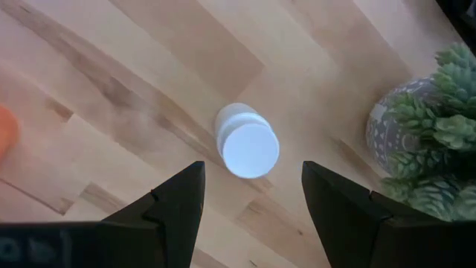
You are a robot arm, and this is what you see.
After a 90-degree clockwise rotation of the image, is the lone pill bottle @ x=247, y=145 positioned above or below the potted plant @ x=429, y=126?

above

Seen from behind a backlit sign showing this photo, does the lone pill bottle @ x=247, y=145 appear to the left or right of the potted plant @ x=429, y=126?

right

